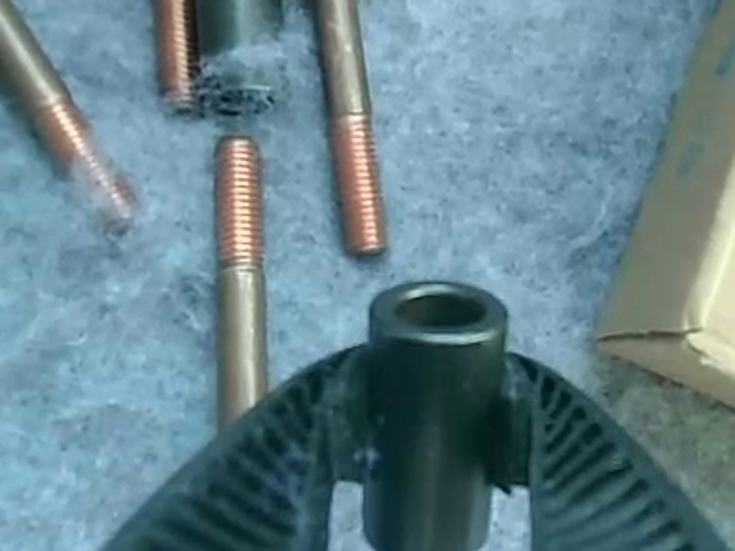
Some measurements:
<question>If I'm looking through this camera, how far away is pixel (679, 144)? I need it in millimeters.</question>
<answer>about 177 millimeters</answer>
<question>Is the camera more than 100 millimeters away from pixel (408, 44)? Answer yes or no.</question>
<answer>yes</answer>
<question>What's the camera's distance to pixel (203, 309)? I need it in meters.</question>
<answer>about 0.183 meters</answer>
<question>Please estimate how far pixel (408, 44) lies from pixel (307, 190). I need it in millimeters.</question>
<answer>about 41 millimeters</answer>
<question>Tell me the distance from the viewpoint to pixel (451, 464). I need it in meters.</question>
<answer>about 0.120 meters</answer>
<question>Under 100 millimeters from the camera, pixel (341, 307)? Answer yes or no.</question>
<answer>no</answer>
